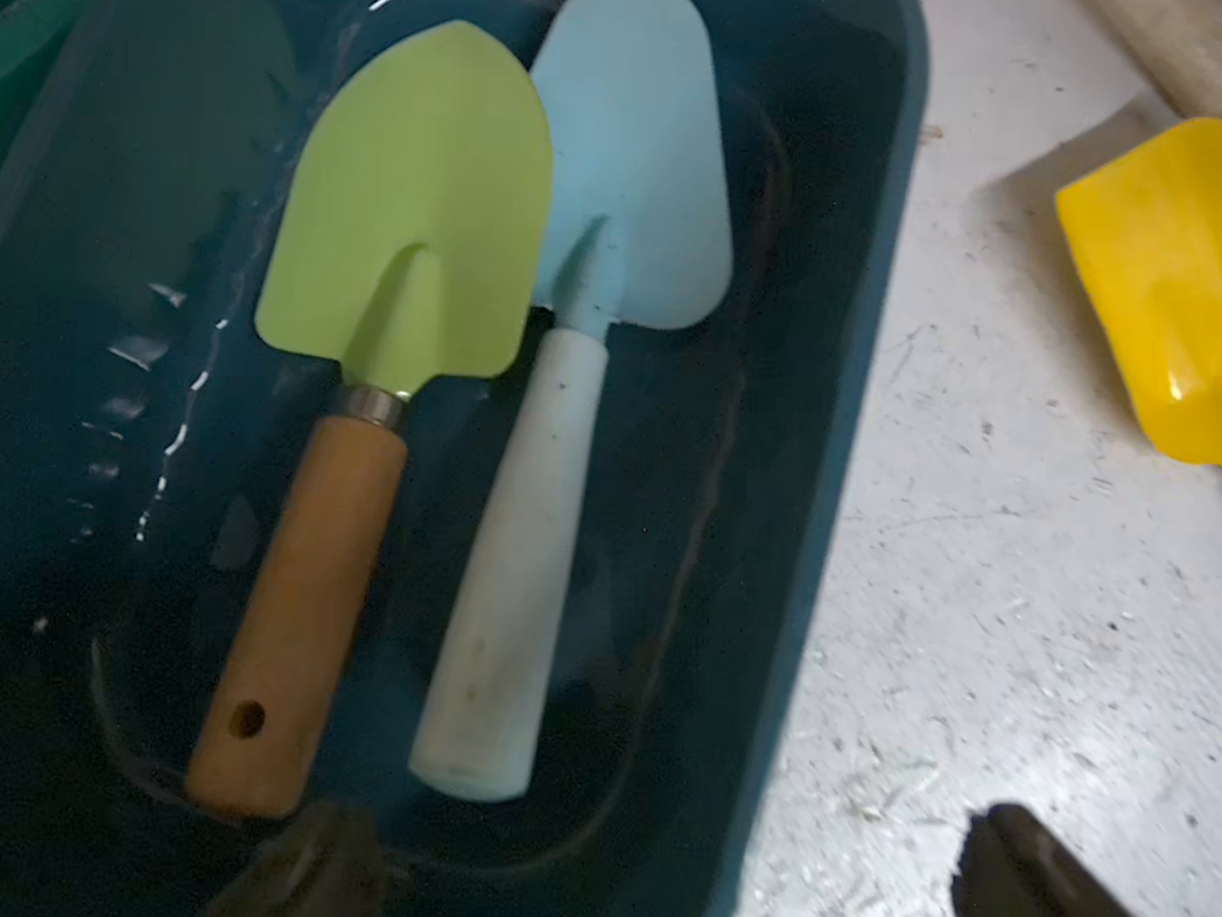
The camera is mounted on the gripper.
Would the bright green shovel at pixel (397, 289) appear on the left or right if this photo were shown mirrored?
right
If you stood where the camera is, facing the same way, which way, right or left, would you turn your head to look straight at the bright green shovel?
left
